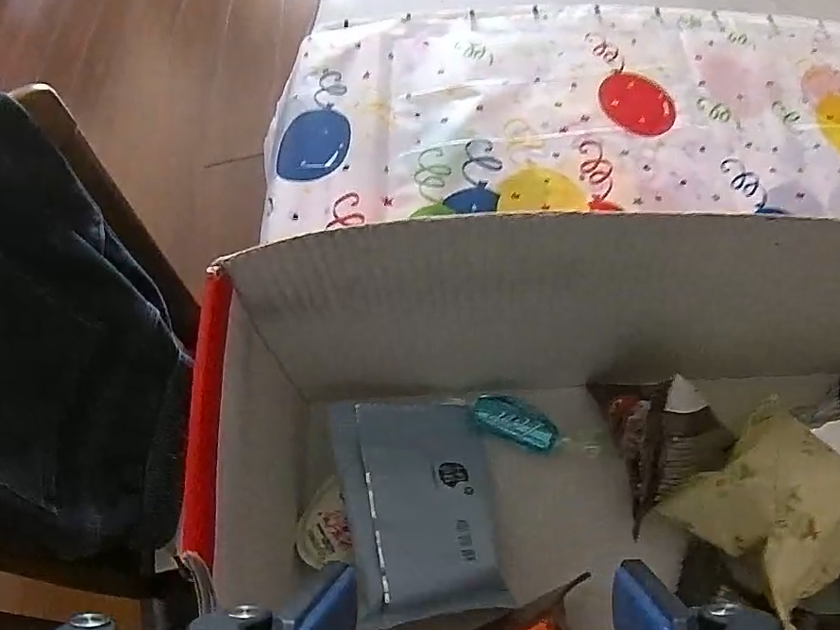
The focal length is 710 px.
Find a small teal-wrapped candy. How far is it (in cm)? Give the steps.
Position in the image: (513, 423)
Edge pixels: (473, 403), (560, 441)
Size in the image = √((560 − 473)² + (441 − 403)²) = 95 px
Actual size ≈ 3.6 cm
Depth = focal length × actual size ÷ size in the image = 710 × 3.6 ÷ 95 = 26.9 cm
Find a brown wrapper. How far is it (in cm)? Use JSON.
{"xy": [646, 450], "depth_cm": 24.2}
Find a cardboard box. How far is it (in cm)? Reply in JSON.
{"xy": [627, 271], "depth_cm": 21.7}
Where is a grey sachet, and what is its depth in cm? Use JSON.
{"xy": [417, 506], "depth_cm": 25.2}
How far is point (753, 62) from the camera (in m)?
0.362
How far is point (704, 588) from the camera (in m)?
0.243
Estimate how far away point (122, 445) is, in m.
0.488
